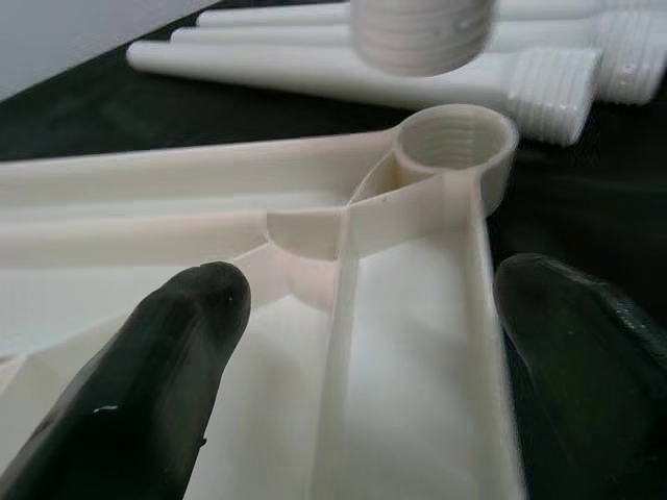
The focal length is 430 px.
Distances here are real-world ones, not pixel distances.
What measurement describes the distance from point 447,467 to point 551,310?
0.214 feet

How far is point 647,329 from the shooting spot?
64 millimetres

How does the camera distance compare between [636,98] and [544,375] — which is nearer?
[544,375]

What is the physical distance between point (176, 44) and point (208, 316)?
384mm

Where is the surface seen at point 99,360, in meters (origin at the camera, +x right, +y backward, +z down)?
(-0.035, -0.062, 0.016)

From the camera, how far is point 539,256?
0.307ft

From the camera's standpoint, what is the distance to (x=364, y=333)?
15.4 centimetres

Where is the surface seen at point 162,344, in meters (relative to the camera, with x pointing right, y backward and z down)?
(-0.026, -0.064, 0.014)

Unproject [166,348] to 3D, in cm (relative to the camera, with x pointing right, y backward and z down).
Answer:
(-2.6, -6.3, 1.5)

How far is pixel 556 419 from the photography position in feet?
0.26

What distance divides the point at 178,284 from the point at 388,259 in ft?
0.35

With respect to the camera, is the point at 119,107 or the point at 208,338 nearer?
the point at 208,338

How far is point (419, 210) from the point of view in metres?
0.17

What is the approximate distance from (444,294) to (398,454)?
0.197 ft

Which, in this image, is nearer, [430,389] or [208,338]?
[208,338]

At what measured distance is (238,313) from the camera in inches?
3.61

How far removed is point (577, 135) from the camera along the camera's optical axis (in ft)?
0.65

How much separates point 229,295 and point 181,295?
0.052 feet

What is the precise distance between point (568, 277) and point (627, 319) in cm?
1.4

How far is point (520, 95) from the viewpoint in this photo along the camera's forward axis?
202mm

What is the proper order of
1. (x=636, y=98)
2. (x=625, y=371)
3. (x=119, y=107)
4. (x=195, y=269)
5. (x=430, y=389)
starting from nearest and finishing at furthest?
(x=625, y=371)
(x=195, y=269)
(x=430, y=389)
(x=636, y=98)
(x=119, y=107)

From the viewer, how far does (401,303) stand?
6.30 inches

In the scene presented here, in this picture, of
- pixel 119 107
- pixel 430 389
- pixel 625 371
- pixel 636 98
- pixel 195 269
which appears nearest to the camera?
pixel 625 371
